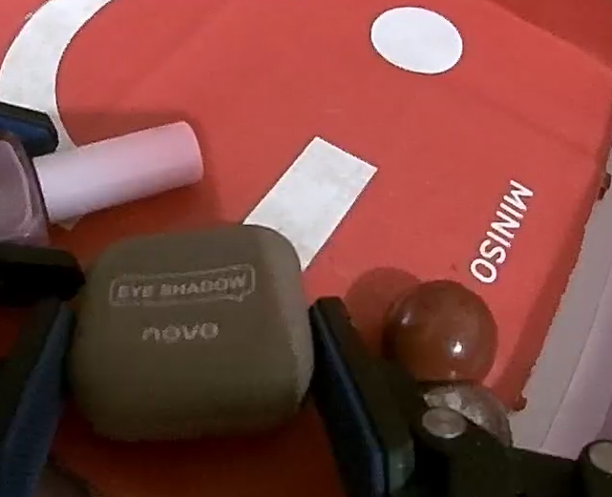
Looking through the camera, the surface at (541, 161) is about 170 mm away.
The depth of the surface at (188, 433) is 107 mm.
Behind the surface at (542, 494), at a greater camera distance, sits the surface at (550, 107), by 102 mm.
Straight-line distance, the surface at (550, 107) to the surface at (564, 55): 27 mm.
The surface at (476, 130) has a depth from the camera of 173 mm.
In this photo, of the surface at (564, 55) and the surface at (73, 319), the more distant one is the surface at (564, 55).
The segment joining the surface at (542, 494) and the surface at (541, 161) has a length of 117 mm.
